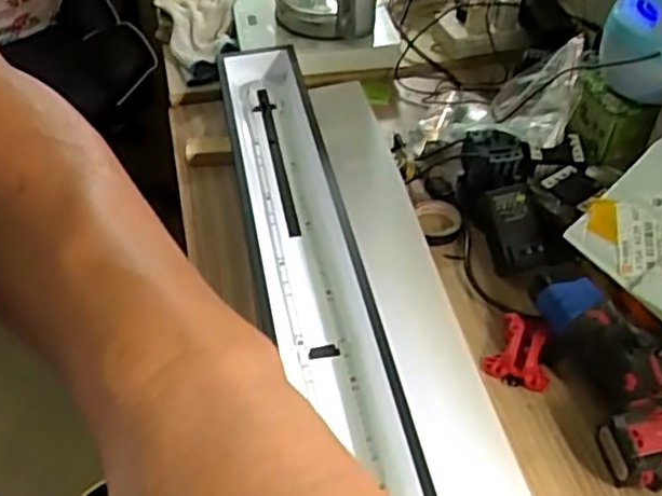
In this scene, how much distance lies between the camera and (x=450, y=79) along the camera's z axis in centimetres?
97.7

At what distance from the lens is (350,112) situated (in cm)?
92.1

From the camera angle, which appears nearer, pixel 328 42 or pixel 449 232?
pixel 449 232

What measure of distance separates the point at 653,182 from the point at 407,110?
352mm

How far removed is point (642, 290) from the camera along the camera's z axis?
63.7cm

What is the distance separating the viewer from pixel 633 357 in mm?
584

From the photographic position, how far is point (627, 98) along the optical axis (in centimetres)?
79.0

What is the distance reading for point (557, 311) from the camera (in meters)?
0.633

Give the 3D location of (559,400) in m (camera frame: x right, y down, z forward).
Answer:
(0.203, 0.135, 0.630)

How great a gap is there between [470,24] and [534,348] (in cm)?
53.8

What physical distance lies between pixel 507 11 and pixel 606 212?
1.450 feet

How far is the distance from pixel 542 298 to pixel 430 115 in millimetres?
339

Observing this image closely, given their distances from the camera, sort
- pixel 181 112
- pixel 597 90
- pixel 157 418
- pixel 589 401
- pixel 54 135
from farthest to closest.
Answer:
pixel 181 112
pixel 597 90
pixel 589 401
pixel 54 135
pixel 157 418

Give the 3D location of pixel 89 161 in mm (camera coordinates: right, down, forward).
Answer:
(-83, -30, 240)

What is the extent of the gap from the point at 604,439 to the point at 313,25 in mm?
623

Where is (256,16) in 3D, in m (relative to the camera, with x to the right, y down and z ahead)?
(-0.104, -0.324, 0.984)

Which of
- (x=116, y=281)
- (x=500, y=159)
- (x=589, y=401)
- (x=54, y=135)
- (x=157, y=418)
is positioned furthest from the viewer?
(x=500, y=159)

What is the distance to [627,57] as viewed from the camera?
0.777 m

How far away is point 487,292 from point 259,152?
0.313 metres

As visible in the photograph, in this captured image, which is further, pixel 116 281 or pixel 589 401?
pixel 589 401

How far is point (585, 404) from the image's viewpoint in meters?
0.609

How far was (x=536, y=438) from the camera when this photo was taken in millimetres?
612

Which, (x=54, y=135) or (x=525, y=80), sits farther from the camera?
(x=525, y=80)
